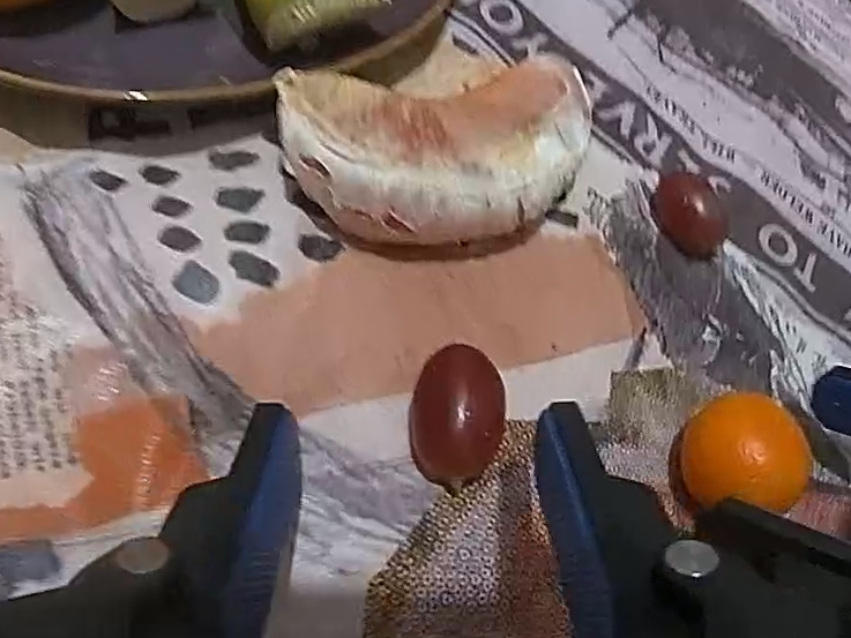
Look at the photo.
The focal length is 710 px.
Q: To drag the dark plate at pixel (74,53) away from the centre of the photo, which way should it be pulled, left or right?
A: left
Q: If this photo were flipped horizontally, which side would the small mandarin at pixel (746,451) be on, left or right?
A: left
Q: If this camera image were flipped horizontally twice, which side of the small mandarin at pixel (746,451) would the pomelo segment be on: left or right?
A: left
Q: A scanner reads this picture one horizontal line at a time, beginning with the top line. Which of the red grape at pixel (457,411) or the pomelo segment does it reach first?
A: the pomelo segment
Q: Held at the same distance in front of a wrist camera, which would block more of the view, the pomelo segment or the red grape at pixel (457,411)?
A: the pomelo segment
